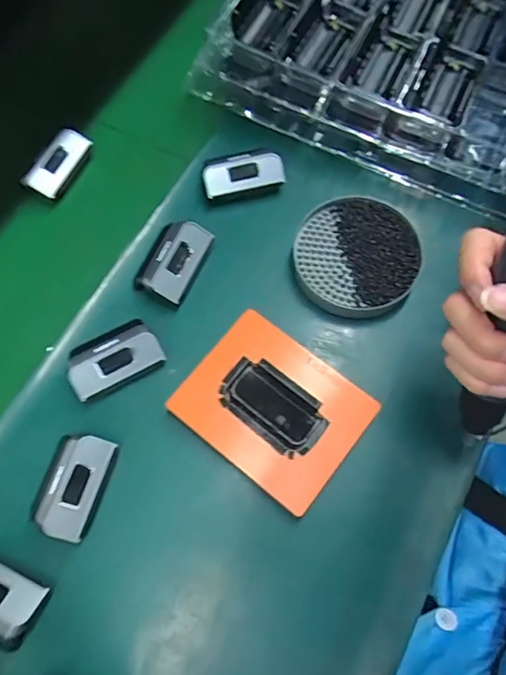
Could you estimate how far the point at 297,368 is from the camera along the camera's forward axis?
0.410m

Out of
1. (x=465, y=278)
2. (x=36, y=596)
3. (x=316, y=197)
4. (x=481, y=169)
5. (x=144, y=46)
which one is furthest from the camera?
(x=144, y=46)

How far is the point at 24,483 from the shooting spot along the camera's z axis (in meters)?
0.408

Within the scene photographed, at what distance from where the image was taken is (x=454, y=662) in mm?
447

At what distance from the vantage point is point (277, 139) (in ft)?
1.588

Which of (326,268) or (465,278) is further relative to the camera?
(326,268)

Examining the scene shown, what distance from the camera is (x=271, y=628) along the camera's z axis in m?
0.357

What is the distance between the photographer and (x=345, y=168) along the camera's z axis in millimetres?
490

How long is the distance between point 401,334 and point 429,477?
12.1 centimetres

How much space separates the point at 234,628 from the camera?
1.171 ft

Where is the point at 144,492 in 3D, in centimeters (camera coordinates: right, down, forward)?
(-9.0, 12.8, 40.6)

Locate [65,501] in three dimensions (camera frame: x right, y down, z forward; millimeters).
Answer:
(-140, 122, 367)

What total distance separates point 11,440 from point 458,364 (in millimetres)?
360

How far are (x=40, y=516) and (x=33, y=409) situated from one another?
101mm

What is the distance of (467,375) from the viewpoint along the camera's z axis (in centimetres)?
30.4

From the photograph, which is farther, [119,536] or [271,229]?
[271,229]

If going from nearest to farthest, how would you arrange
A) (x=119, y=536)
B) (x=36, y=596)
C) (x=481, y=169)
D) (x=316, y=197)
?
(x=36, y=596) → (x=119, y=536) → (x=481, y=169) → (x=316, y=197)

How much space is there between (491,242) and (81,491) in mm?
330

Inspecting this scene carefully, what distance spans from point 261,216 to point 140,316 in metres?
0.156

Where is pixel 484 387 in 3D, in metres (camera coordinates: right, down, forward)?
(0.142, 0.031, 0.301)

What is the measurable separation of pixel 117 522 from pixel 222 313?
19.7 centimetres

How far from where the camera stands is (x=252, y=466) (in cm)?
38.0

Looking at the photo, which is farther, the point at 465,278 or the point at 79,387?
the point at 79,387
